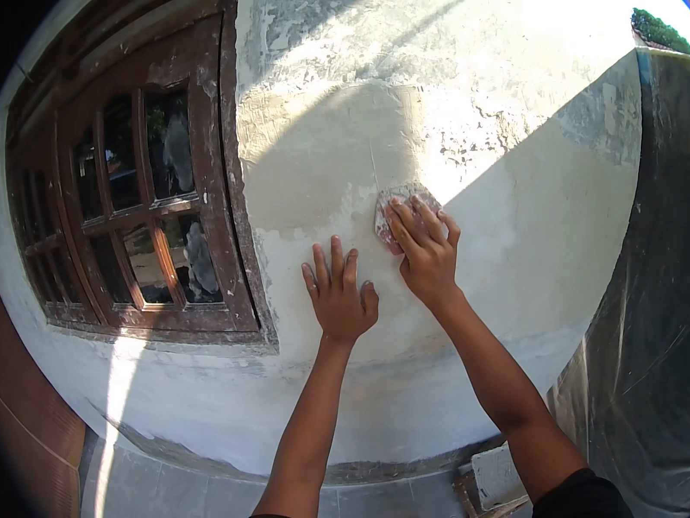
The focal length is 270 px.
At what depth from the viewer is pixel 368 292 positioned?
41.7cm

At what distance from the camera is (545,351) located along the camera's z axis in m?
0.556

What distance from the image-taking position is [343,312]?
16.09 inches

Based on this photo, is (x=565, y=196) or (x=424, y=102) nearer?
(x=424, y=102)

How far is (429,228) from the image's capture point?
1.124 ft

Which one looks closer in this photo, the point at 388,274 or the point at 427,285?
the point at 427,285

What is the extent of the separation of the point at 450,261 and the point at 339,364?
9.15 inches

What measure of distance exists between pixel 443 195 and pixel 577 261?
396 millimetres

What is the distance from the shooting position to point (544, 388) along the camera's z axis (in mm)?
714

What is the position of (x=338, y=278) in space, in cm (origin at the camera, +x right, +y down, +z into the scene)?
(-1.0, 3.0, 40.0)

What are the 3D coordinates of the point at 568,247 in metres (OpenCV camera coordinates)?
(0.464, -0.028, 0.407)

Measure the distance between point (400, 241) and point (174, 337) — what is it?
557 millimetres

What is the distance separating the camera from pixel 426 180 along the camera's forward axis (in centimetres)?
35.8

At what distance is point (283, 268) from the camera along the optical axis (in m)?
0.412

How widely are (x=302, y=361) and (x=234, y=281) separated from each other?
0.208m

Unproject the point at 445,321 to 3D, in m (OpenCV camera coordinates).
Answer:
(0.141, 0.088, 0.348)

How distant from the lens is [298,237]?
1.281 ft

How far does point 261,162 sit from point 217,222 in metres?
0.141

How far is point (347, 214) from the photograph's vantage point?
37.8 cm

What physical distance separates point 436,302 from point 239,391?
522 millimetres

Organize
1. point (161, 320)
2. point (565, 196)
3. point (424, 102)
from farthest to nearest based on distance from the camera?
point (161, 320), point (565, 196), point (424, 102)

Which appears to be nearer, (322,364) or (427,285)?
(427,285)

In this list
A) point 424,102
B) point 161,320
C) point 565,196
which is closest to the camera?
point 424,102
